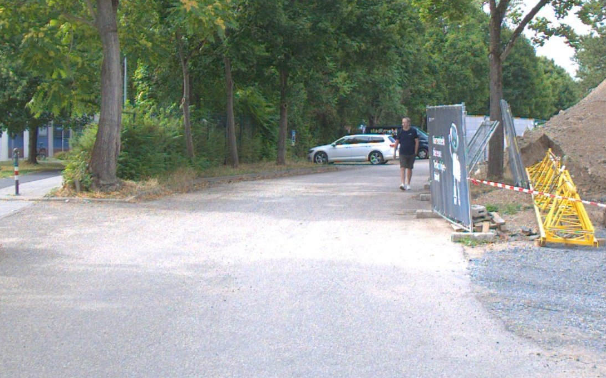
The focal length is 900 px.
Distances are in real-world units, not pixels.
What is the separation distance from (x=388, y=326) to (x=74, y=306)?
281cm

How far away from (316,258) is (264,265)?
93 centimetres

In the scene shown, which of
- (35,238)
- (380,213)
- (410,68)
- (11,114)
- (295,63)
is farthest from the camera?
(410,68)

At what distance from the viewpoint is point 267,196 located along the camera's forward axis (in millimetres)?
21073

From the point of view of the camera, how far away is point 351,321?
25.1 feet

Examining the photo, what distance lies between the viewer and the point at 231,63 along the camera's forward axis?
103ft

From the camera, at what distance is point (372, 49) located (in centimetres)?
3349

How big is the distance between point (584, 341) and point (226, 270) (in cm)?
445

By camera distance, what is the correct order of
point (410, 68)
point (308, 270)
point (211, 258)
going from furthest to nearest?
point (410, 68) > point (211, 258) > point (308, 270)

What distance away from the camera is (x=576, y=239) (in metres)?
12.9

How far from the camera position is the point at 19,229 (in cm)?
1450

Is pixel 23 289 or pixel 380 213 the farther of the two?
pixel 380 213

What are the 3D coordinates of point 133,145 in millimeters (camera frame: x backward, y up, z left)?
(-23102, 1073, 4339)

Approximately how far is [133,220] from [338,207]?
15.9ft

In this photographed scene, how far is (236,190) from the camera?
22586 mm

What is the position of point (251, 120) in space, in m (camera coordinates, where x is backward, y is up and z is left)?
(-40.98, 2.96, 2.33)

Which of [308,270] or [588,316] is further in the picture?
[308,270]

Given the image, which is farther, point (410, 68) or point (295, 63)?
point (410, 68)

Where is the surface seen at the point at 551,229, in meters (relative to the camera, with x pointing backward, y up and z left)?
(-12.96, -0.55, -3.59)

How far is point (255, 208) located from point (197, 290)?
9.31m

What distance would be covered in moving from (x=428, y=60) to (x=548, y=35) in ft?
142

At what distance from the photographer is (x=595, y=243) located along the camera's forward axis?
512 inches

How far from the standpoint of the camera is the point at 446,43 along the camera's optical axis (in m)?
68.9
